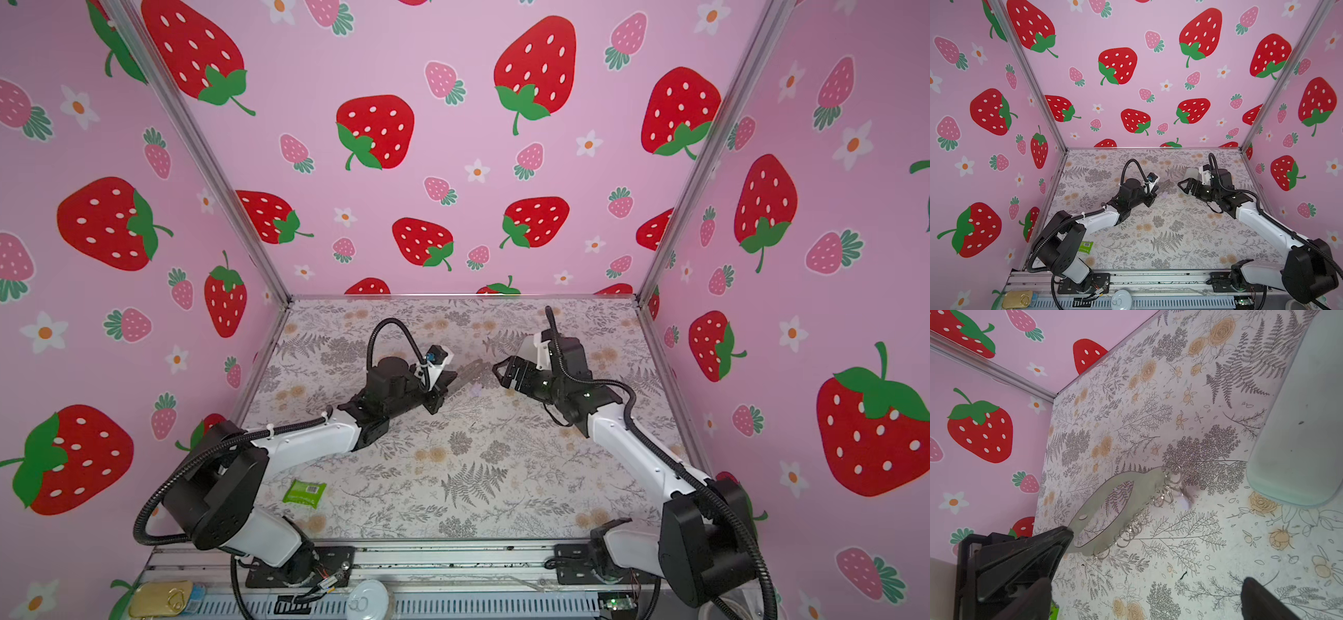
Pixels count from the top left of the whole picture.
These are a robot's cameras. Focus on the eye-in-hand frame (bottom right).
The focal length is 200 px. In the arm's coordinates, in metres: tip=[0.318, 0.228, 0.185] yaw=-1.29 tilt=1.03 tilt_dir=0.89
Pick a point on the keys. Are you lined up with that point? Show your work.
Keys: at (1185, 494)
Going straight down, the gripper lands at: (1251, 564)
Offset right in the image ≈ -0.075 m
Offset up in the image ≈ 0.085 m
Image right, in the arm's axes = (cos(yaw), sin(yaw)) = (cos(-1.29), sin(-1.29)) = (0.277, -0.961)
Image up, in the arm's axes = (-sin(yaw), cos(yaw)) = (0.961, 0.277)
Move = offset right * image right + offset up * image up = -0.075 * (0.277, -0.961) + 0.085 * (0.961, 0.277) = (0.061, 0.096) m
Goal = tip + move = (0.318, 0.228) + (0.061, 0.096) = (0.379, 0.324) m
Length of the move = sqrt(0.061^2 + 0.096^2) = 0.114 m
Lined up (within 0.02 m)? 0.114 >= 0.02, so no
